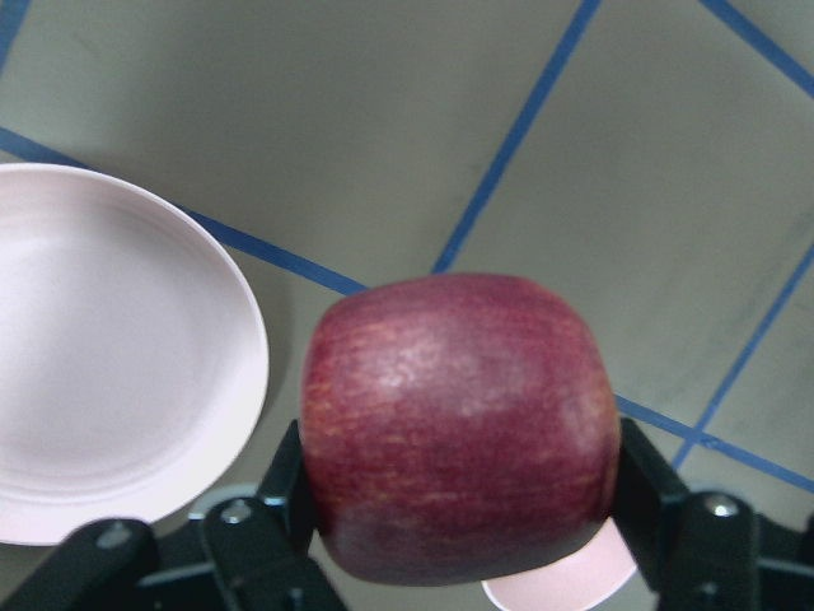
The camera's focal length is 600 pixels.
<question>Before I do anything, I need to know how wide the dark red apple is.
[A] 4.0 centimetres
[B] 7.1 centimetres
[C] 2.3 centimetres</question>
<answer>[B]</answer>
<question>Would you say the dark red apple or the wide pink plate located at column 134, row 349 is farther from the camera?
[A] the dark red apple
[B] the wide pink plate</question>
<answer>[B]</answer>
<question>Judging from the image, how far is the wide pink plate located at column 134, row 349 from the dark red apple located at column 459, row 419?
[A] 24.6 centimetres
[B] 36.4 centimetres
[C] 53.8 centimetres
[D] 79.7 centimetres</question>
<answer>[A]</answer>
